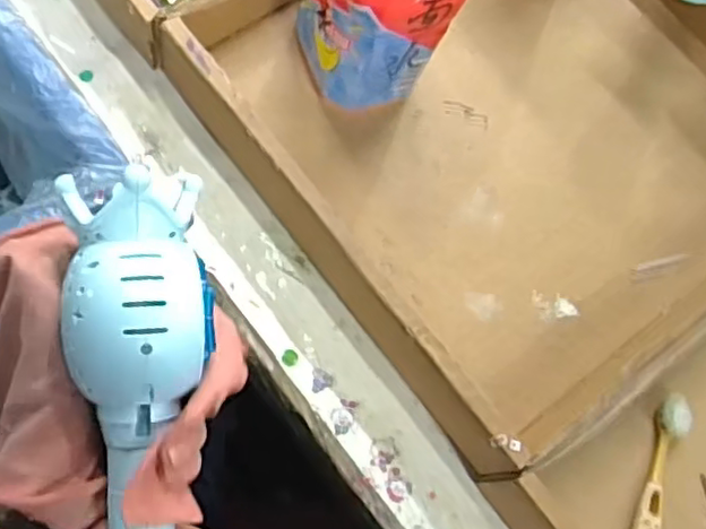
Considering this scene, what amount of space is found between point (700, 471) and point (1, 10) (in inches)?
21.04

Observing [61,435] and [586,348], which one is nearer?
[61,435]

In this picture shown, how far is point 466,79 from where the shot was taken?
0.550 m

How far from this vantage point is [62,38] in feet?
1.590

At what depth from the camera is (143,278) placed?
279mm

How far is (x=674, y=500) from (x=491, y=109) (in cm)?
28.2

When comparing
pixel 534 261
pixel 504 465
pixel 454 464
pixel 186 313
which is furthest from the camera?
pixel 534 261

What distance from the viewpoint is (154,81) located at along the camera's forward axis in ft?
1.616

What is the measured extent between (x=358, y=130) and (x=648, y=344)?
229mm

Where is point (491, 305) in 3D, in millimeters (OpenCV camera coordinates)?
(86, 28, 491)

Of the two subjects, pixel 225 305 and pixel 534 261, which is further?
pixel 534 261

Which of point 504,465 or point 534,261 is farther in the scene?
point 534,261

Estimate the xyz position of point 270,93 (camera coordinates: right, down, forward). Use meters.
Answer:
(-0.062, -0.122, 0.514)

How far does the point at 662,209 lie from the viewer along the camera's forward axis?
21.88 inches

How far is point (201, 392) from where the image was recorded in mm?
301

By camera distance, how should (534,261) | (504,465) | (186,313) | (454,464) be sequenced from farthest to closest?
(534,261)
(454,464)
(504,465)
(186,313)

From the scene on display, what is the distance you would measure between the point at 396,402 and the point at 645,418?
0.158m

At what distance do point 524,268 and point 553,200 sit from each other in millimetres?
58

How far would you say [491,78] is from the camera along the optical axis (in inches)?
21.91

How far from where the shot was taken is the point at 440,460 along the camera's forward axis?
45.6cm

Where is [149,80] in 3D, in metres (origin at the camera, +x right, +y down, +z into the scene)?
(-0.144, -0.129, 0.492)

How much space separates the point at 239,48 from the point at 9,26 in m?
0.158

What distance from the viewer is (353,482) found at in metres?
0.438
